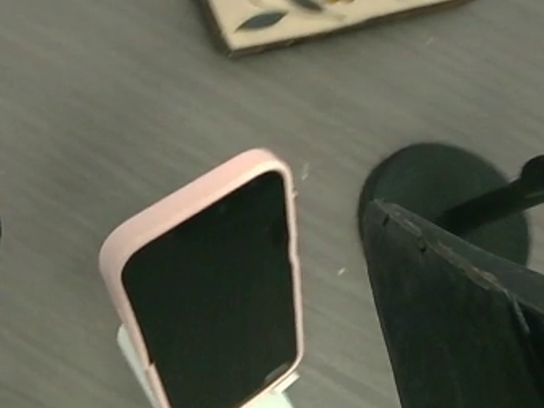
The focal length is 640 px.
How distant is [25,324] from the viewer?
1.160ft

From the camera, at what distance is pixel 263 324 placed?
0.280 m

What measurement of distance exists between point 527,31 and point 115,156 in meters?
0.322

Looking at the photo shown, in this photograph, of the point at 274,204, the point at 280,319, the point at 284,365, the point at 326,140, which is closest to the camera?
the point at 274,204

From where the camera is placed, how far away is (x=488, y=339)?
98mm

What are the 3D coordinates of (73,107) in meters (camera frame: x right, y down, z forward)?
(-0.127, -0.061, 0.393)

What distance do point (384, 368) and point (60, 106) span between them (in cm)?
25.5

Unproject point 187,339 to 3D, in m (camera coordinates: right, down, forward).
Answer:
(-0.033, 0.052, 0.249)

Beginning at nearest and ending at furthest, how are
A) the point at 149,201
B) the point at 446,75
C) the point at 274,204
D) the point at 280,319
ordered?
the point at 274,204 → the point at 280,319 → the point at 149,201 → the point at 446,75

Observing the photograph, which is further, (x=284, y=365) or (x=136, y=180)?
(x=136, y=180)

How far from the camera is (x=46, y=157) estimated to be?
380mm

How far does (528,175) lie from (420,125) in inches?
6.48

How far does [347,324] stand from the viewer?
398 millimetres

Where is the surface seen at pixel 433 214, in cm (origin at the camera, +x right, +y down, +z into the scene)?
(9.9, 0.5, 41.1)

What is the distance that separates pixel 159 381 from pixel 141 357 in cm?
2.2

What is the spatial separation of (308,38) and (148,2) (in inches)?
4.47

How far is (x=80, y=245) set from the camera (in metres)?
0.372

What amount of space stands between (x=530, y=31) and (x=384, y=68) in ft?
0.413

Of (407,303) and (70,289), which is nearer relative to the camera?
(407,303)

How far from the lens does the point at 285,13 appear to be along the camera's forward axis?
431mm

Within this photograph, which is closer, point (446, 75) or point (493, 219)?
point (493, 219)

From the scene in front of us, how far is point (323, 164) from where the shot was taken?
0.422m

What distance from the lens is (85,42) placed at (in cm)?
40.6
